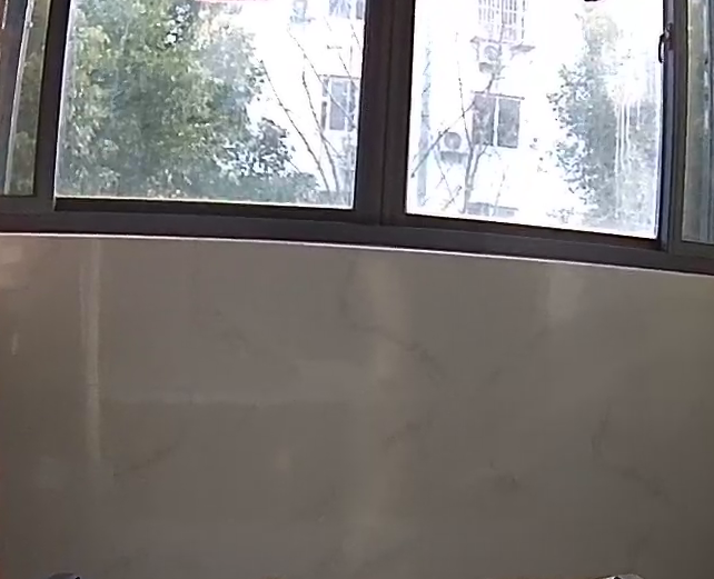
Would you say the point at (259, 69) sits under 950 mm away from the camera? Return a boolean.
False
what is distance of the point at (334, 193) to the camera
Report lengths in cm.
183.2 cm.
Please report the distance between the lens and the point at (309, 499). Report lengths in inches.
66.3 in or so.
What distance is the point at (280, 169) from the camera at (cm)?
Its depth is about 180.6 cm.
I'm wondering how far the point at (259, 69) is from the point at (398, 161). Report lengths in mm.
That's roughly 369 mm.
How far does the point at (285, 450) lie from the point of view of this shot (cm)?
It's 167.1 cm away.
